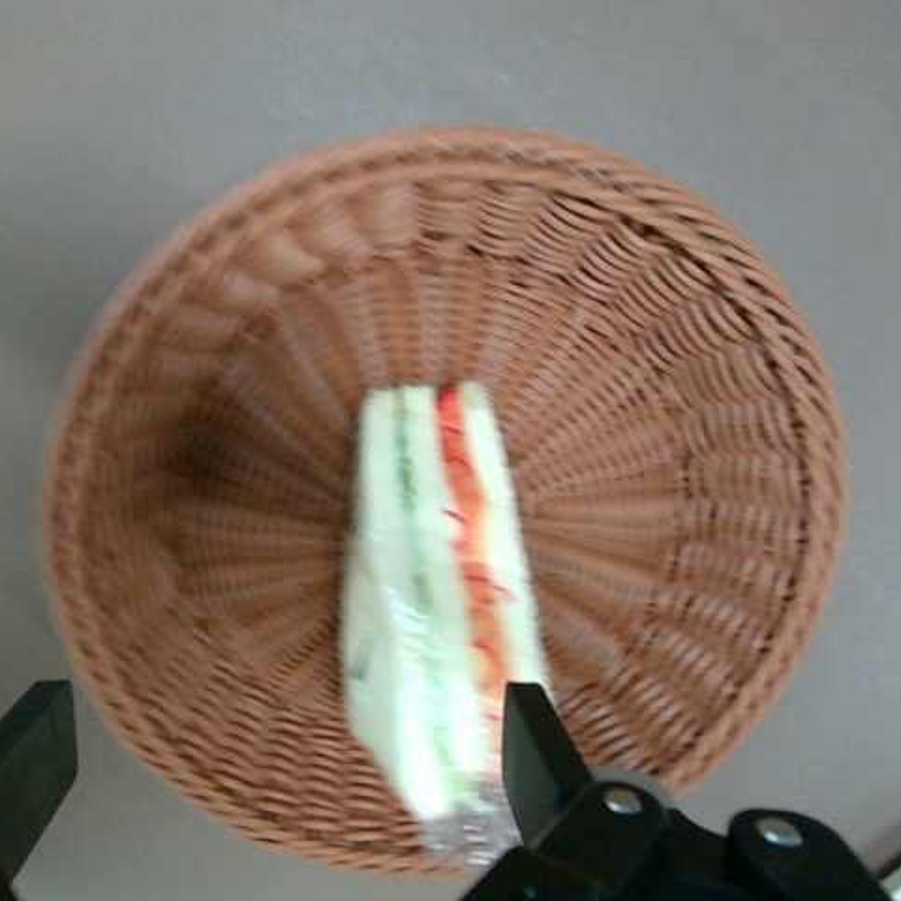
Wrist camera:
[request] Across and up/down, how far is the reddish-brown wicker basket at (537,267) from where the TCP is pointing, in centimeters?
[reply] 8.7cm right; 10.6cm up.
[request] how much further does the gripper need to advance to be level with the reddish-brown wicker basket at (537,267)
Use centimeters.
[reply] 13.9cm.
